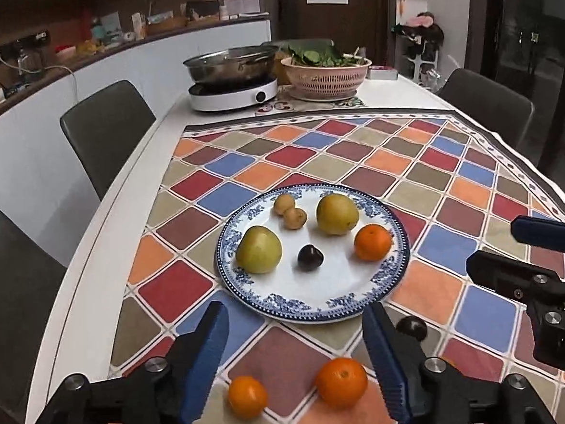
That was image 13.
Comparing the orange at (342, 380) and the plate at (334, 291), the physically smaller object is the orange.
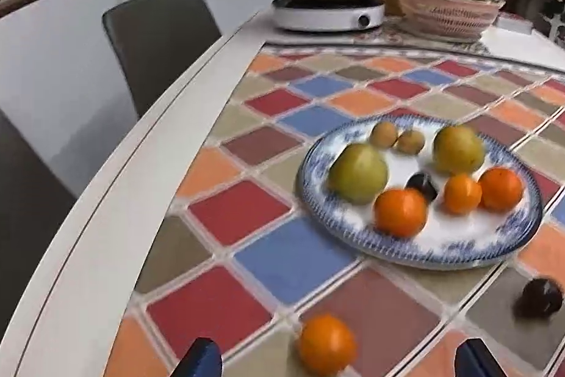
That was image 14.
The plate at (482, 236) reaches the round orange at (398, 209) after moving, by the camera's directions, 7.1 cm to the left, 1.9 cm up and 1.7 cm back.
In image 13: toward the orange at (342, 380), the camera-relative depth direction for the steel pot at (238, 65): closer
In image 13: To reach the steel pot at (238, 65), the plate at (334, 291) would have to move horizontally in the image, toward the left.
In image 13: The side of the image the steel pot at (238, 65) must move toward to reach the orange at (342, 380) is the right.
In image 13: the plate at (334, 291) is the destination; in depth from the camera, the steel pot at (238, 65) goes closer
